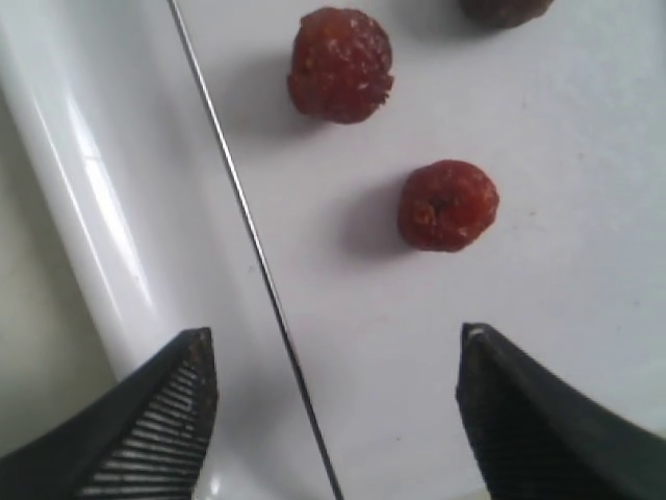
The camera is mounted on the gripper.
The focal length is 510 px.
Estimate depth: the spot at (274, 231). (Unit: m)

0.146

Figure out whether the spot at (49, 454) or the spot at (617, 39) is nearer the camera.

spot at (49, 454)

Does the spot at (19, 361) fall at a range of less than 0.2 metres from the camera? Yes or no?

yes

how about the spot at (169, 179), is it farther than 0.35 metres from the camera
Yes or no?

no

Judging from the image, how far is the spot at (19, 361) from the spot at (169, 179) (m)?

0.068

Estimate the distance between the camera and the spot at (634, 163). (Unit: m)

0.149

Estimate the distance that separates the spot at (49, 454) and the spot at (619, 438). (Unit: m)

0.078

